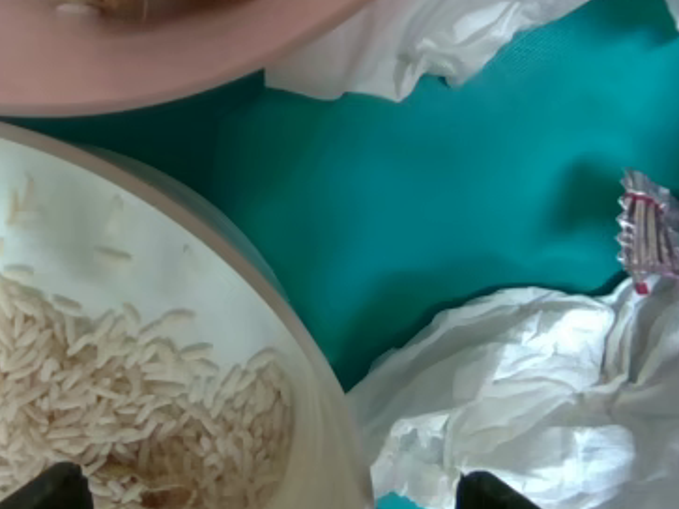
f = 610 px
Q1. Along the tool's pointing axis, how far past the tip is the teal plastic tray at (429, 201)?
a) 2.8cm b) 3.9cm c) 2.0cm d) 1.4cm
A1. b) 3.9cm

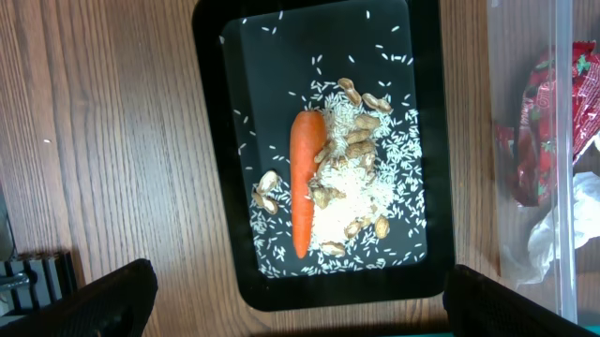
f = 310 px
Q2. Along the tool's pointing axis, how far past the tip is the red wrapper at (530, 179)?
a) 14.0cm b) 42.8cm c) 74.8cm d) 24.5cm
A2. a) 14.0cm

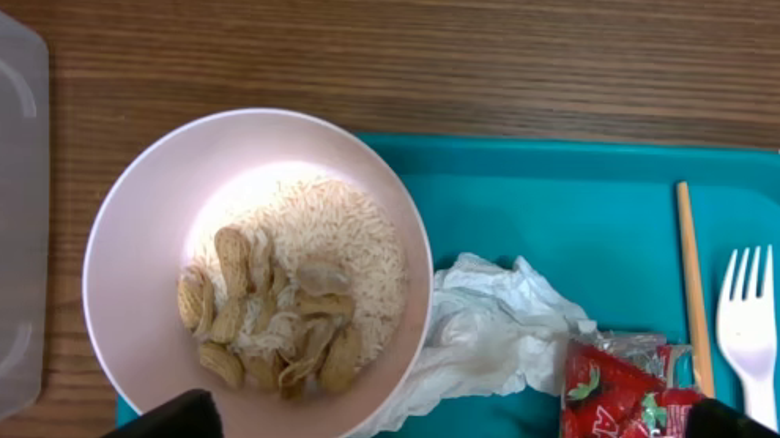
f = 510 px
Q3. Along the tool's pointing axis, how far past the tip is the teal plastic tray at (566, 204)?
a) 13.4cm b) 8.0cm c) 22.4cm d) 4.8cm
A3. a) 13.4cm

